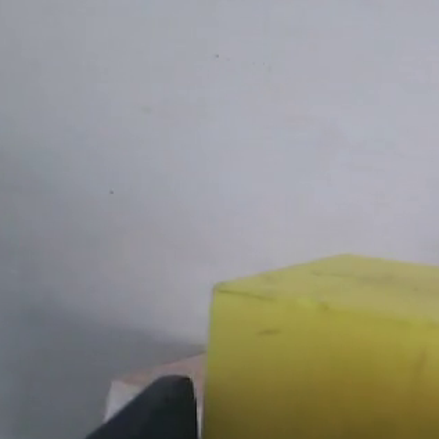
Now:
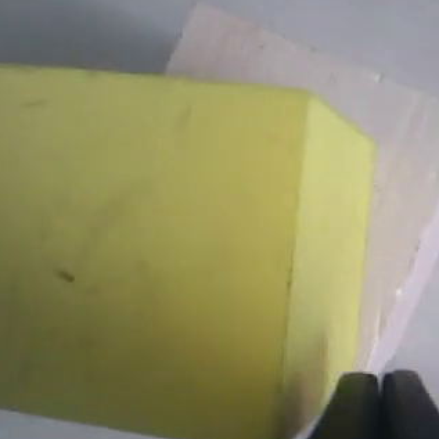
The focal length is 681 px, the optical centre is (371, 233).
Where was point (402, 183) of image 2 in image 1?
out of view
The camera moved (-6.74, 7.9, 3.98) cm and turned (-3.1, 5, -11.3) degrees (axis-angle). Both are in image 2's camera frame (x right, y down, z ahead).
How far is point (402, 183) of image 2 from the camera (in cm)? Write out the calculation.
In image 1: out of view, so can't triangulate
Estimated depth ≈ 16.7 cm
